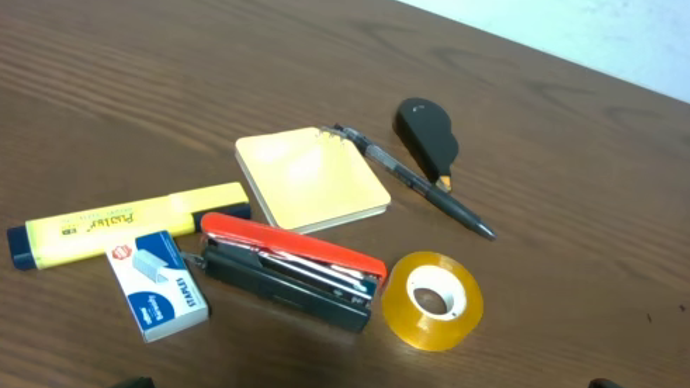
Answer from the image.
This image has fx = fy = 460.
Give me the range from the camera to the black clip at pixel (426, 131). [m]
0.356 m
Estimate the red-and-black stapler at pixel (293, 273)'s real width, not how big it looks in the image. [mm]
38 mm
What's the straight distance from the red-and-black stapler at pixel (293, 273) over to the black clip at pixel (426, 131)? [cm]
17.6 cm
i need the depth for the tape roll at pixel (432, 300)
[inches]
10.7 in
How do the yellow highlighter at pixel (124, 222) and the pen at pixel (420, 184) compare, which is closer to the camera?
the yellow highlighter
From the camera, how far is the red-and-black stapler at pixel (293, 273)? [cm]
24.1 cm
